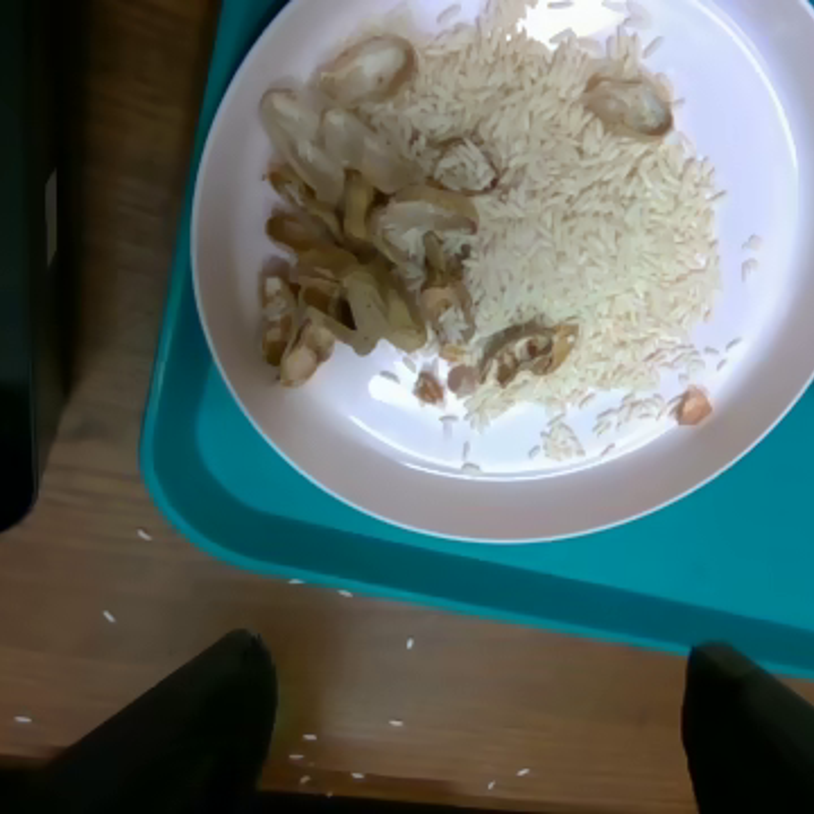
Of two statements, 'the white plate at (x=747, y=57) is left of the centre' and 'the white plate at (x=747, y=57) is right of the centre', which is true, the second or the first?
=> the second
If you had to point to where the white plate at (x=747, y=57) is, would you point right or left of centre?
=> right
